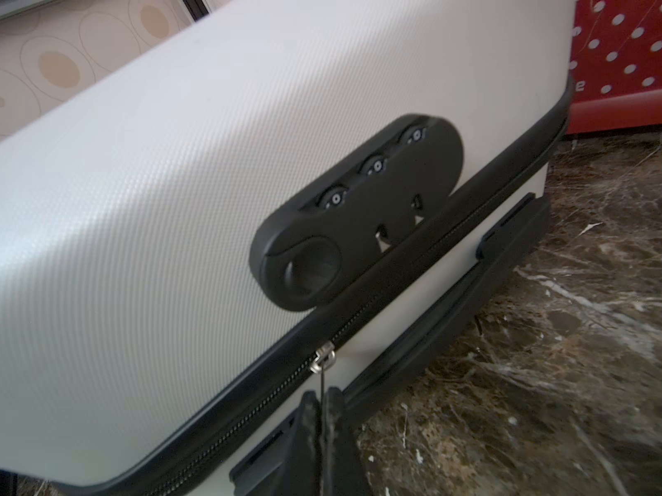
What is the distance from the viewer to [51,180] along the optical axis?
3.17 inches

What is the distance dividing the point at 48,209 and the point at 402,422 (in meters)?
0.20

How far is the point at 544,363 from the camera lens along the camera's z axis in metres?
0.17

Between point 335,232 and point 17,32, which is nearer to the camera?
point 335,232

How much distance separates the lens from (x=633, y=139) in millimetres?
260

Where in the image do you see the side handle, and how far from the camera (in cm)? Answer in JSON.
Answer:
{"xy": [442, 308], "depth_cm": 16.0}

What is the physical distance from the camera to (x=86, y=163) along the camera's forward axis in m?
0.08

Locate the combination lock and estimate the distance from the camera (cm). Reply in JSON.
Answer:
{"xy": [355, 215], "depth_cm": 9.7}

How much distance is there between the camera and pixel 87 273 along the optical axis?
0.07 metres

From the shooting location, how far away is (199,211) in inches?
3.09

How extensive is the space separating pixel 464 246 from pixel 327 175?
0.10 metres

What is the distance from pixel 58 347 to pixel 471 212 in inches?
6.33

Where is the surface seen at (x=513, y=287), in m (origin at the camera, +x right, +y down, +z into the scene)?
(0.137, 0.027, 0.214)

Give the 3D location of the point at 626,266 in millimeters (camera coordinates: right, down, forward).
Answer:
(198, 11, 193)

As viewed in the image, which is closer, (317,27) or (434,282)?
(317,27)

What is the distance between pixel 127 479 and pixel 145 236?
84 mm

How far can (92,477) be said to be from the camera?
9.2cm

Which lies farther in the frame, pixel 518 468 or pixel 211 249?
pixel 518 468

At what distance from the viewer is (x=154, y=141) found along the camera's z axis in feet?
0.27
